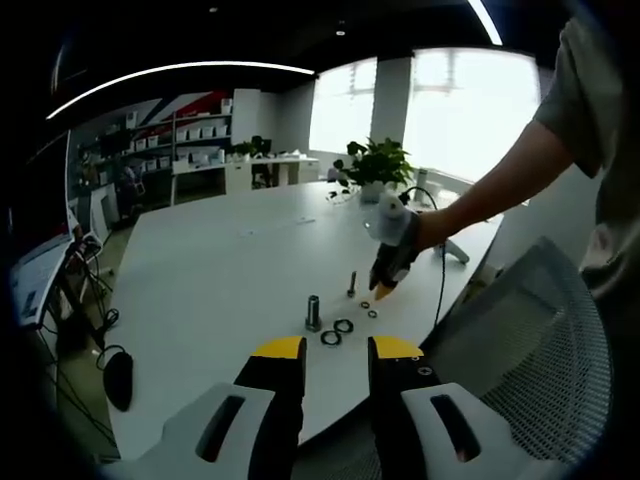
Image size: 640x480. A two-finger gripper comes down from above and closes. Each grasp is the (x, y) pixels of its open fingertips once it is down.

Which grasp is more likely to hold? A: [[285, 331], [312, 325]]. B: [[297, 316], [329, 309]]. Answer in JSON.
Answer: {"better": "B", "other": "misses"}

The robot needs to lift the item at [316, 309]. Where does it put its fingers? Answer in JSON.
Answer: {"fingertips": [[298, 313], [327, 310]]}

